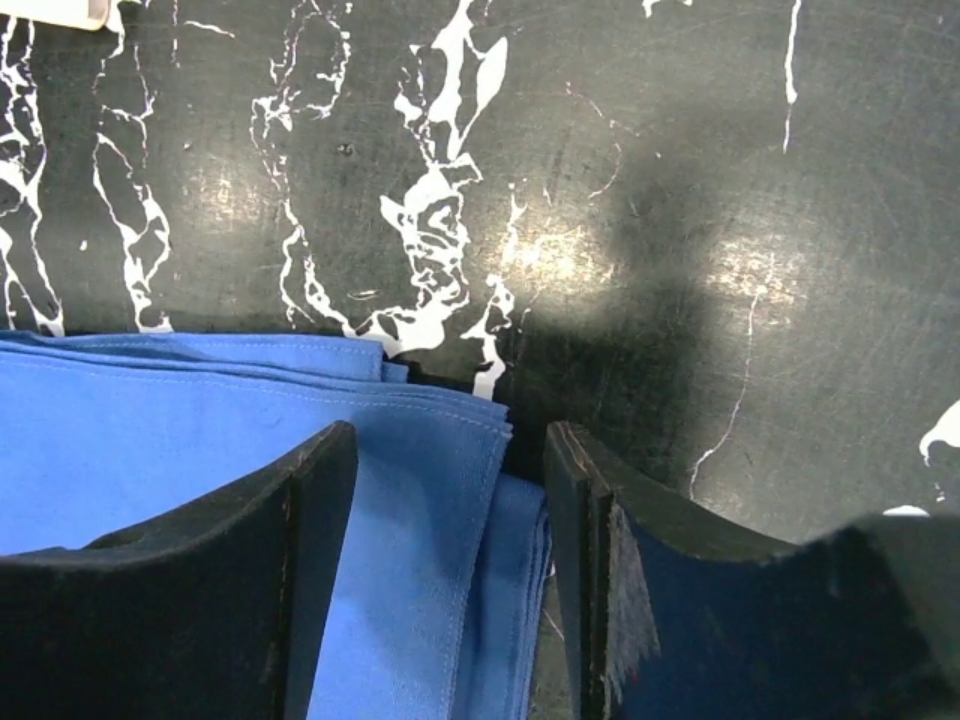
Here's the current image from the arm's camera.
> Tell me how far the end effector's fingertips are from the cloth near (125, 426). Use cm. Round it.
About 10 centimeters.
